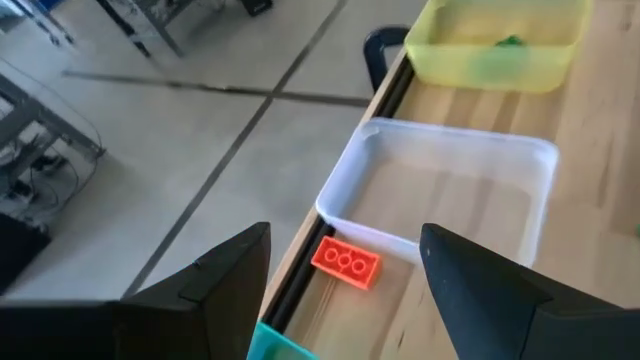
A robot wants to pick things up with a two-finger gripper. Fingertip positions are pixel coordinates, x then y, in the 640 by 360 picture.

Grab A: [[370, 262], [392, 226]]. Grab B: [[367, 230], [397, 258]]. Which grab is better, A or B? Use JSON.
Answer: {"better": "A", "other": "too_narrow"}

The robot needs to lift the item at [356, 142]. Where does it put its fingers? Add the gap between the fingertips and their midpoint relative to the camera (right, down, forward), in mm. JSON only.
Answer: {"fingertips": [[333, 164], [374, 177]], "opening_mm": 55, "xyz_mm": [35, -14, 362]}

